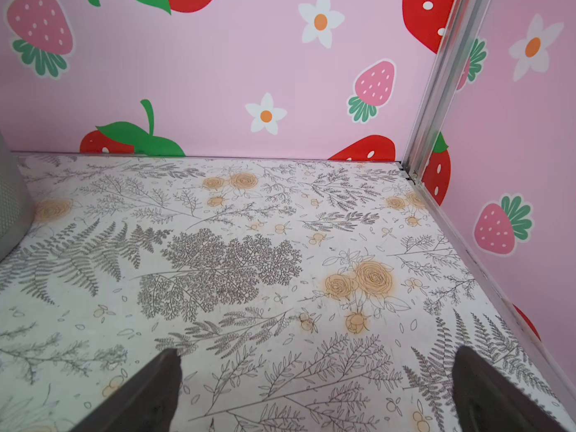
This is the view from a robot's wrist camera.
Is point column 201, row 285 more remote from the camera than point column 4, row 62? no
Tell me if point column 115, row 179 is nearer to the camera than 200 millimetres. no
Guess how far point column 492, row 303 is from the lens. 276 millimetres
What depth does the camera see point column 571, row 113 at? 241 millimetres
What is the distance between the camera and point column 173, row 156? 484 millimetres
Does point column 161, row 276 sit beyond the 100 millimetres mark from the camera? yes
